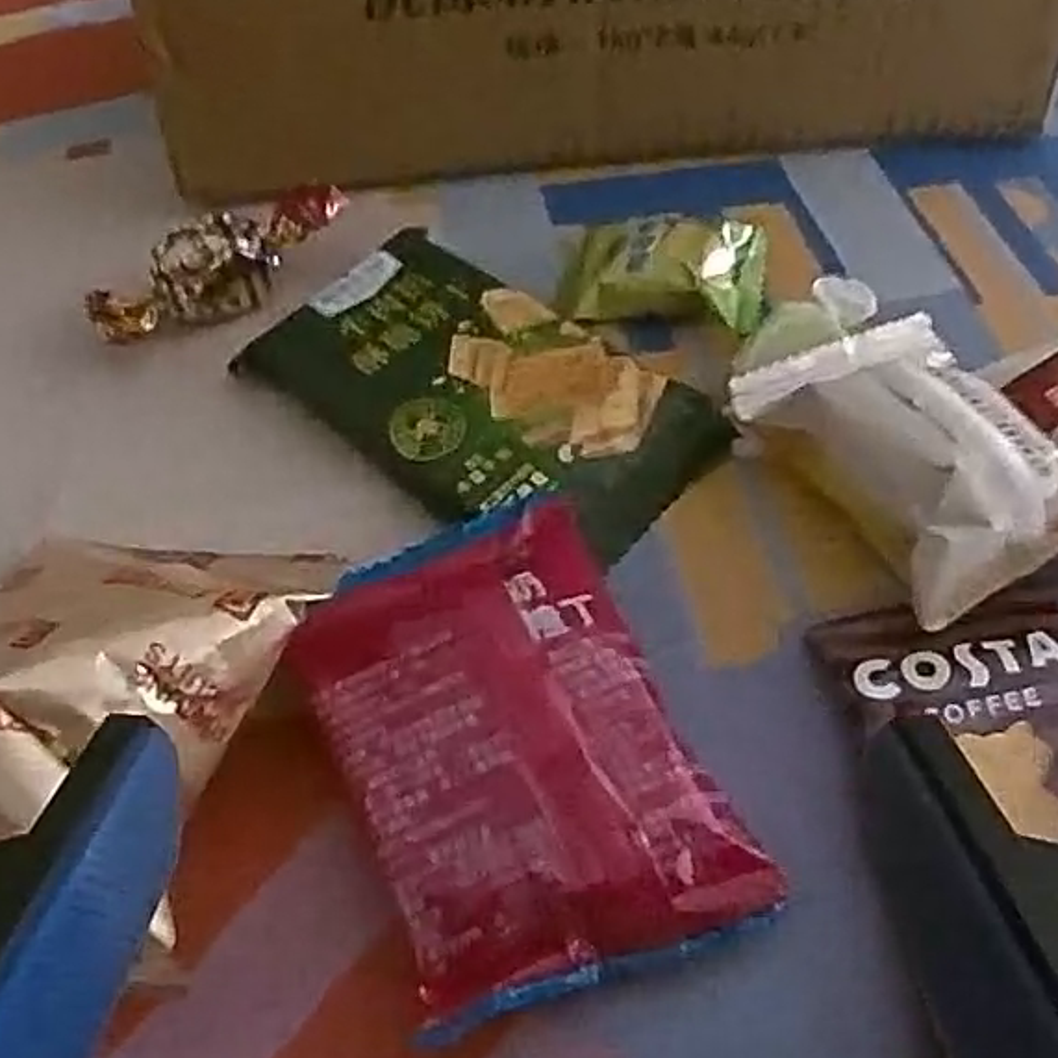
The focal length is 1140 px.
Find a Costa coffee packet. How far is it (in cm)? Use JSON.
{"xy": [999, 675], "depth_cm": 16.8}
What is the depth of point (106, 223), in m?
0.27
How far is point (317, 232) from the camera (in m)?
0.26
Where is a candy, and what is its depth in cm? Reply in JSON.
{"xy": [547, 834], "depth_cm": 14.8}
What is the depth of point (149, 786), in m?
0.10
